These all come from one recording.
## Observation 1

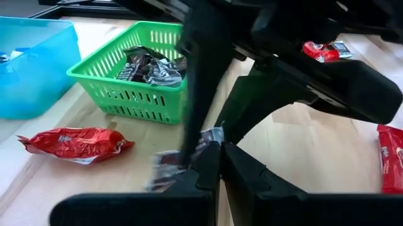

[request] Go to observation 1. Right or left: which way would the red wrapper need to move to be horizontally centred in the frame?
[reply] right
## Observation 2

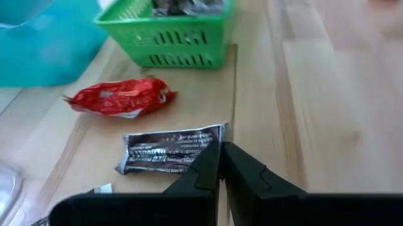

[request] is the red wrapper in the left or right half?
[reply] left
